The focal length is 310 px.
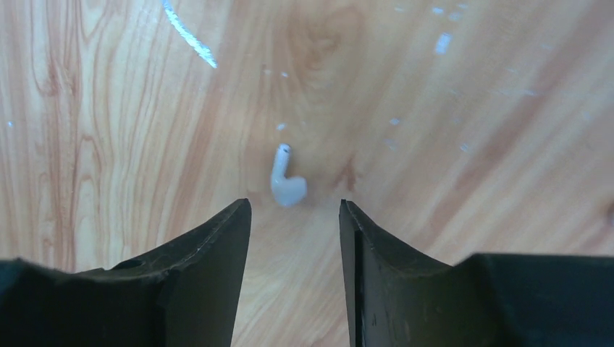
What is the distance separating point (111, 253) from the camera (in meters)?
0.193

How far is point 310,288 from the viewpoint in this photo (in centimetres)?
21.2

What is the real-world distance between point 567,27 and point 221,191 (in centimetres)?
17.4

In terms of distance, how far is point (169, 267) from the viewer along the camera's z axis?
7.1 centimetres

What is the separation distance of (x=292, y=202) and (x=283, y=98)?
0.195ft

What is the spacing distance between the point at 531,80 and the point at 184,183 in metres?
0.176

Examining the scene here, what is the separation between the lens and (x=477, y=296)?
0.034 meters

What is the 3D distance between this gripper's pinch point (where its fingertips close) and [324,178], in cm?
2.7

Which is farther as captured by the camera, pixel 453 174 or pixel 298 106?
pixel 453 174

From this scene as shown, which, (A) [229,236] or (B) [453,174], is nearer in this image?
(A) [229,236]

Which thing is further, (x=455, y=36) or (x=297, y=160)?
(x=297, y=160)

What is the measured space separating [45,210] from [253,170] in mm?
124

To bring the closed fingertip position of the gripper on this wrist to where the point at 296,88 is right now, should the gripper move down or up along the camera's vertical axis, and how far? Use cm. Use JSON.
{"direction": "up", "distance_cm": 5.6}

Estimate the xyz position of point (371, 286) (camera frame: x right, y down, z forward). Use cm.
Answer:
(1.6, 2.7, 7.2)

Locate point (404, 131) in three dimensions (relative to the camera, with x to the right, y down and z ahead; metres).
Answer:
(0.049, -0.019, 0.152)

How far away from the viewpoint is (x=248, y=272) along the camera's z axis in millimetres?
203

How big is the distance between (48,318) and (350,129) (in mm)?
131

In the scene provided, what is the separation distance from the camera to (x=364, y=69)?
13.6 centimetres

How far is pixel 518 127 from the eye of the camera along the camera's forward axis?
15.1cm

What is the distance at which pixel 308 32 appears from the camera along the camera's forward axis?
128mm

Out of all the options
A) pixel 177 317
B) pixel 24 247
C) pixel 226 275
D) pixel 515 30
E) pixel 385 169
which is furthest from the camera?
pixel 24 247

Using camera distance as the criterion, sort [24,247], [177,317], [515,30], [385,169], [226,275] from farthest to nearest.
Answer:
[24,247]
[385,169]
[515,30]
[226,275]
[177,317]

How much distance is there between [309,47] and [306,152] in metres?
0.050

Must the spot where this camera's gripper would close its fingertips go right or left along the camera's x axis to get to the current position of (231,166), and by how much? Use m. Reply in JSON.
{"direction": "left", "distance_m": 0.032}

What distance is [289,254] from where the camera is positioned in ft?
0.639

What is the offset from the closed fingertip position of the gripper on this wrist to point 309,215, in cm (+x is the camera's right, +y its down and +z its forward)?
(0.9, 0.7, 2.9)

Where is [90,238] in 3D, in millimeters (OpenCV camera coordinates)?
(-129, 41, 187)
